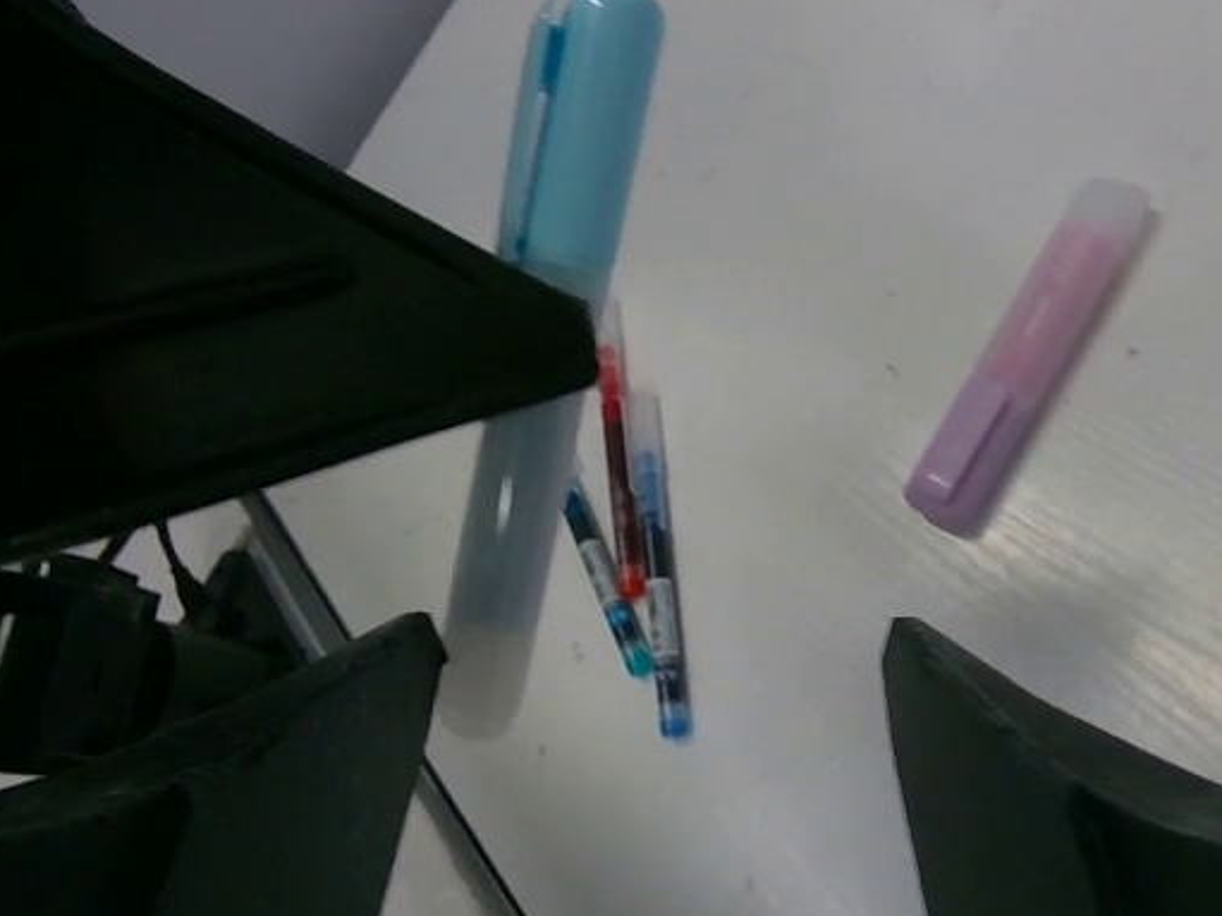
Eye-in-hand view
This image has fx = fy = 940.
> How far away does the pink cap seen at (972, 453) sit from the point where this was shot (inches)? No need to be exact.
12 inches
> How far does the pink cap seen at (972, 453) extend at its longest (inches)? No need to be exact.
5 inches
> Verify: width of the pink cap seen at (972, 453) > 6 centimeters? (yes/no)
no
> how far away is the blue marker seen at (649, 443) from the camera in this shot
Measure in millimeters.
379 millimeters
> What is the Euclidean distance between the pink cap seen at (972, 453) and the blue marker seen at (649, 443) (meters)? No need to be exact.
0.14 meters
